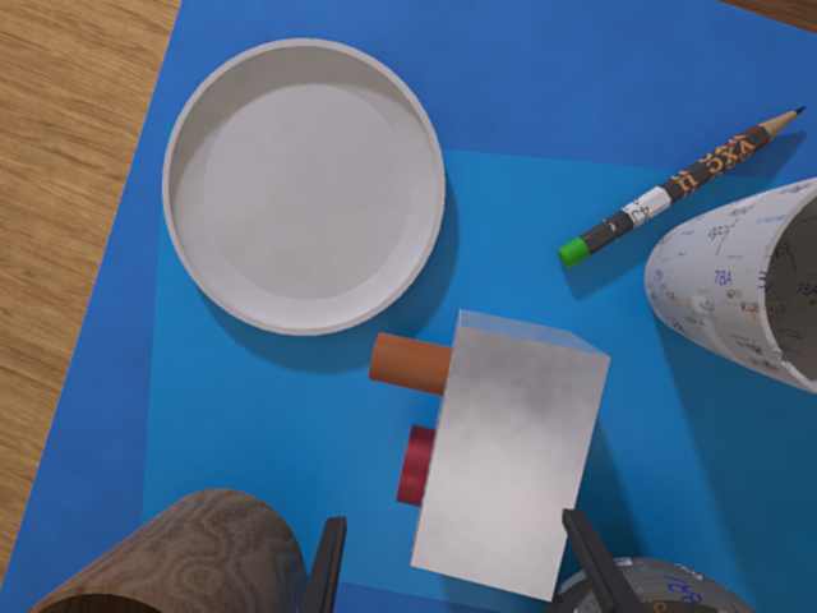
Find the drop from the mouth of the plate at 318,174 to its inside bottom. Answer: roughly 0.8 centimetres
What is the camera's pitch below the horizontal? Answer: roughly 82 degrees
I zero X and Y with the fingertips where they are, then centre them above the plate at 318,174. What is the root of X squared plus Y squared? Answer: roughly 13.2 centimetres
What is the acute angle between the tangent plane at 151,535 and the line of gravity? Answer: roughly 3 degrees
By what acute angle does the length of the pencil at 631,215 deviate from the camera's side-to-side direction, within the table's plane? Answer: roughly 33 degrees
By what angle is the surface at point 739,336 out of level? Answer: roughly 89 degrees
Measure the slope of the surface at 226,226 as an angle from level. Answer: roughly 0 degrees
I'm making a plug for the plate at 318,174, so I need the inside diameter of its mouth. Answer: roughly 13.4 centimetres
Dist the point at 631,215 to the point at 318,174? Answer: roughly 14.9 centimetres
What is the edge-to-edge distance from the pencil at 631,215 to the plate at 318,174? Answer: roughly 5.7 centimetres
